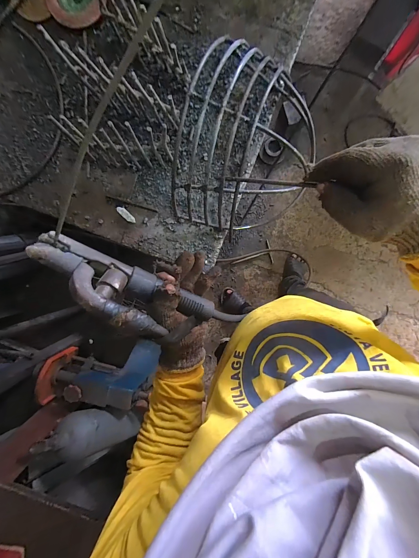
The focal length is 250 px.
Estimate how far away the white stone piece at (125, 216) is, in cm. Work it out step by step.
Edges: (116, 207), (135, 223)
True span ~ 4.1 cm
Apparent span = sqrt((135 - 116)**2 + (223 - 207)**2) = 25 px
Depth = focal length * true span / apparent span = 250 * 4.1 / 25 = 41.0 cm
